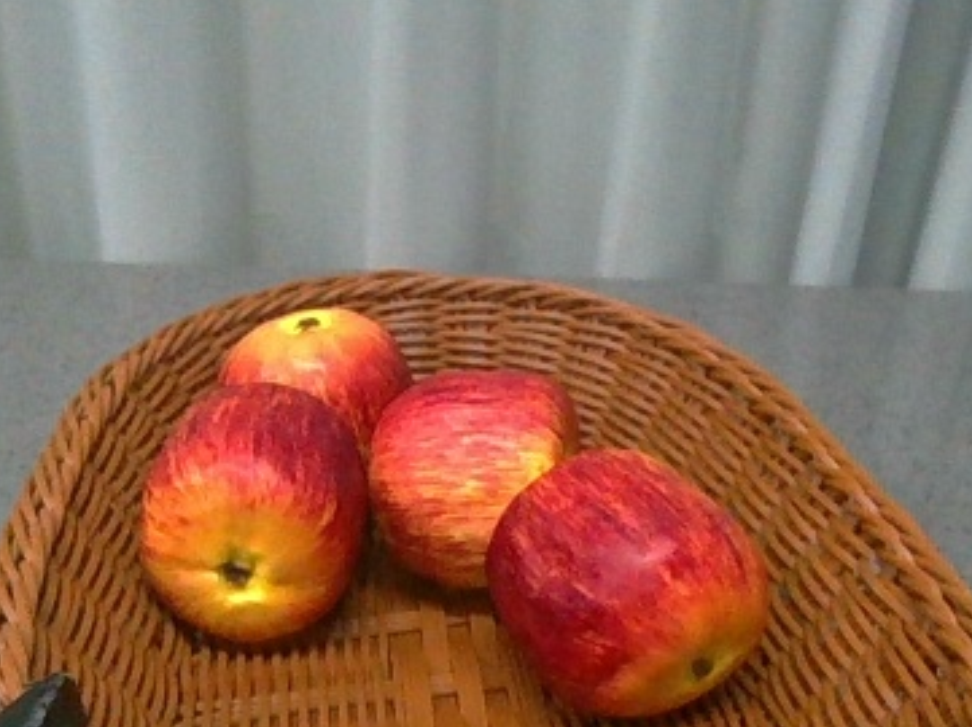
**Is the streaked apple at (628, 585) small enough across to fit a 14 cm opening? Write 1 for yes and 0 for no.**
1

